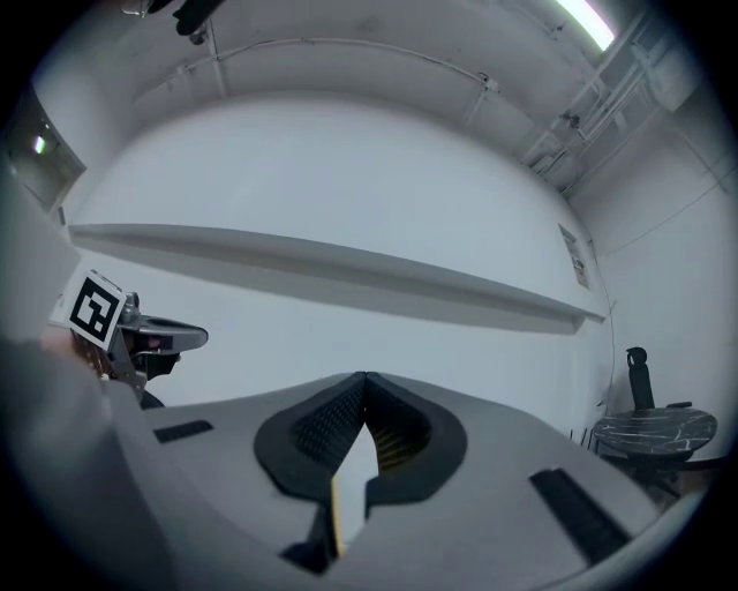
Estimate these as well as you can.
Point (275, 141) has a depth from the camera of 67.1 centimetres.
The image puts point (432, 305) at a depth of 71.4 centimetres.
The depth of point (253, 278) is 60.6 centimetres.
distance from point (516, 326) to point (253, 278) is roughly 128.5 centimetres
Point (231, 204) lies at a distance from point (275, 141) of about 47.7 centimetres.
Point (516, 326) sits 77.3 centimetres from the camera.
Seen from the camera, point (349, 291) lies at a depth of 66.5 centimetres.
Of point (231, 204) and point (527, 241), the one nearer the lens is point (231, 204).
